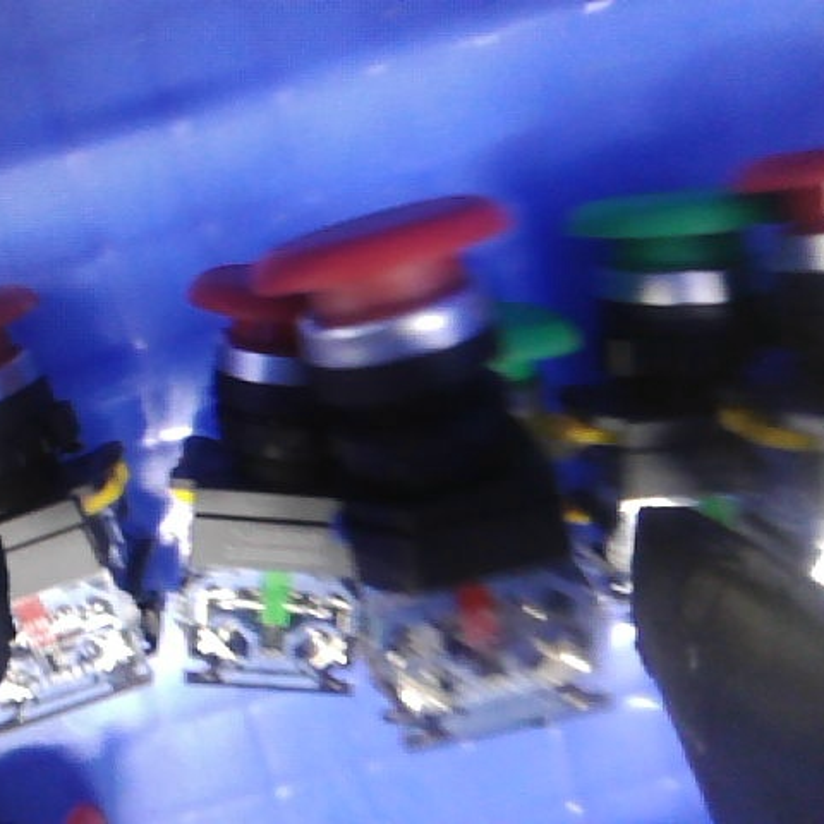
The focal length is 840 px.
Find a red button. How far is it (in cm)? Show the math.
Pixel: (380, 265)
Opposite edges: (279, 294), (503, 229)
Apparent size = √((503 − 279)² + (294 − 229)²) = 233 px
True size ≈ 3.3 cm
Distance from the camera = focal length × true size / apparent size = 840 × 3.3 / 233 = 11.9 cm
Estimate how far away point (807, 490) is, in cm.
13.2
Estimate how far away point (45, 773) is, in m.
0.190
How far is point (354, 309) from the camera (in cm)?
11.9
